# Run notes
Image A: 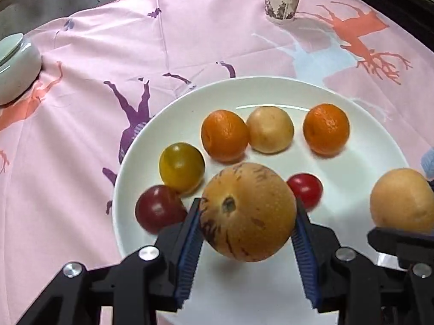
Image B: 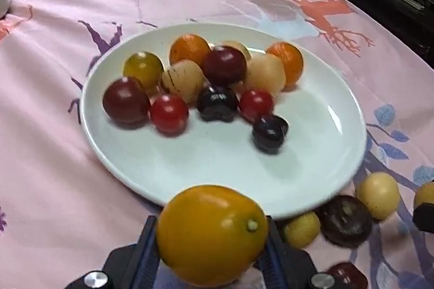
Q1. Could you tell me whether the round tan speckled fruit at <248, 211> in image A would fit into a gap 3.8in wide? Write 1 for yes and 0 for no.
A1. 1

